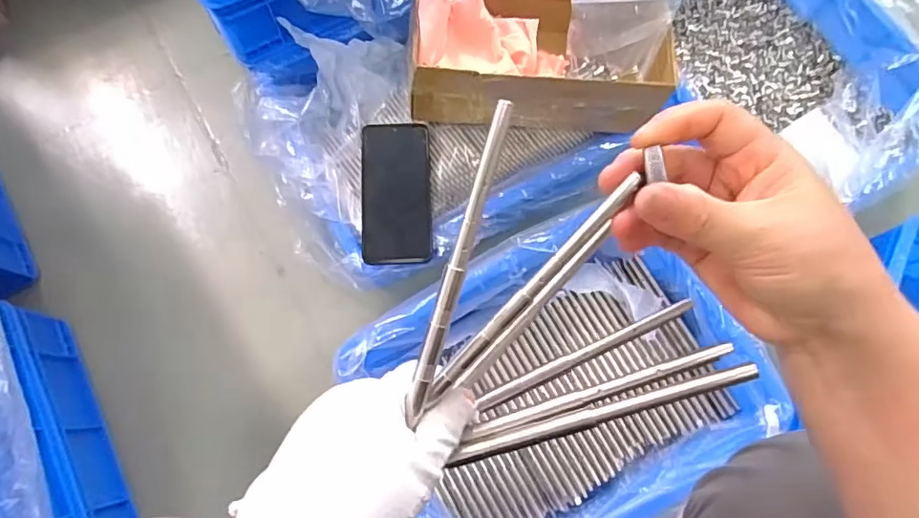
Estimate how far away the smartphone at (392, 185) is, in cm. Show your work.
Opposite edges: (396, 123), (396, 264)
Real size parallel to the image plane ≈ 15.9 cm
Apparent size = 264 - 123 = 141 px
Focal length ≈ 540 px
Distance = focal length · real size / apparent size = 540 · 15.9 / 141 = 60.9 cm
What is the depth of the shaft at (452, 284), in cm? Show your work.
Opposite edges: (505, 100), (409, 426)
Real size parallel to the image plane ≈ 14.7 cm
Apparent size = √((505 - 409)² + (426 - 100)²) = 340 px
Distance = focal length · real size / apparent size = 540 · 14.7 / 340 = 23.3 cm
